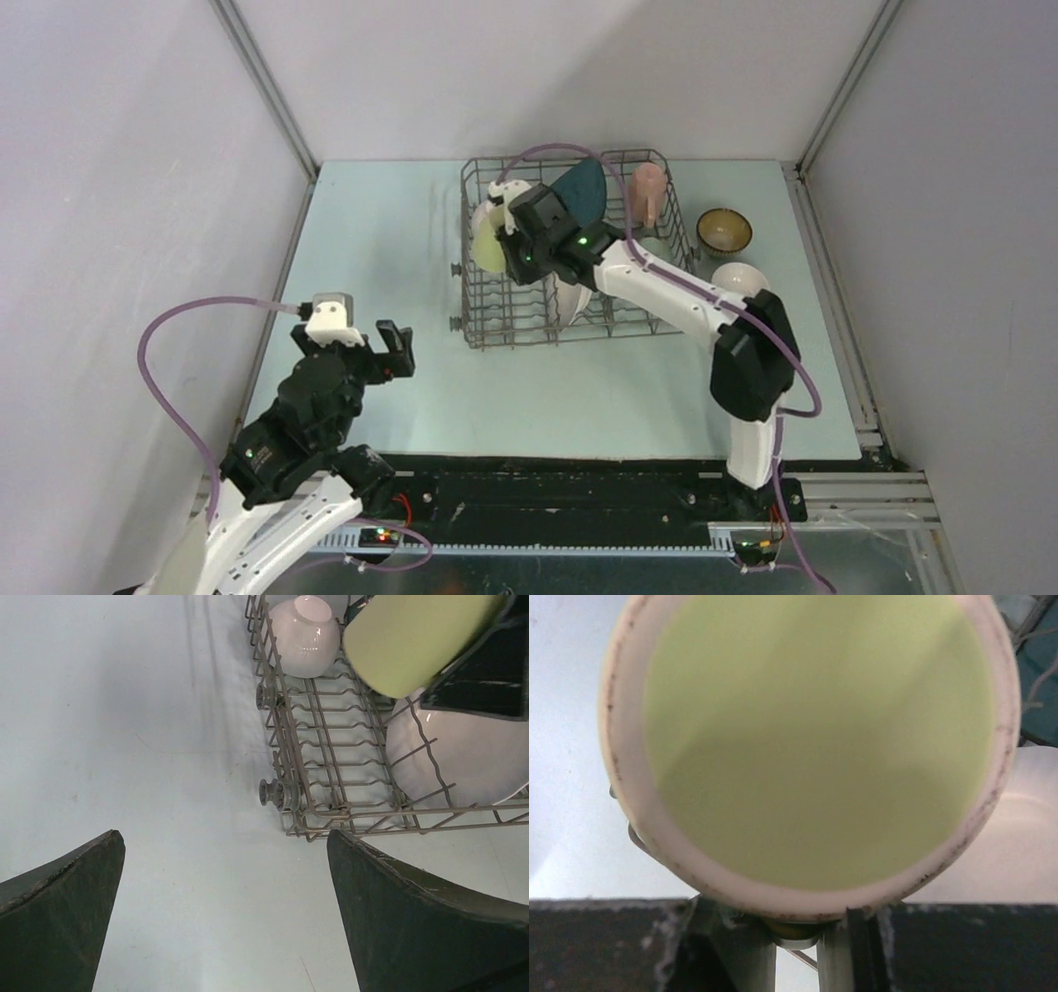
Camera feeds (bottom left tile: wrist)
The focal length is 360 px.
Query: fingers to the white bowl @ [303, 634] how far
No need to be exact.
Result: That's about 15 in.
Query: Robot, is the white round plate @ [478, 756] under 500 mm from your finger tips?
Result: yes
